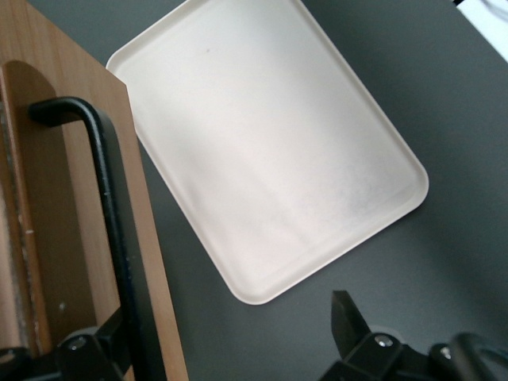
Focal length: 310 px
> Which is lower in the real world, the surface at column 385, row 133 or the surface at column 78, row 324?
The surface at column 385, row 133 is lower.
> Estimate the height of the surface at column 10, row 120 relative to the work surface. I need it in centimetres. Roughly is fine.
Its height is 28 cm.
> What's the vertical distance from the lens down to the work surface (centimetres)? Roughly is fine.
It's 38 cm up.
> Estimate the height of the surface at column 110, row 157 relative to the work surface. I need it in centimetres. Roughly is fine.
It's 27 cm up.
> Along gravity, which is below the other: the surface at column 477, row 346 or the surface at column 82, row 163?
The surface at column 82, row 163 is lower.
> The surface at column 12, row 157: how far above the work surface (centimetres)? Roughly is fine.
It's 28 cm up.
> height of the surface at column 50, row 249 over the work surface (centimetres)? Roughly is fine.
It's 27 cm up.
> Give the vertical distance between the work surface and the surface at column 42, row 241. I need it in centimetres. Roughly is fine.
It's 27 cm up.
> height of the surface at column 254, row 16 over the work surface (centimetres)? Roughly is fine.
Its height is 0 cm.
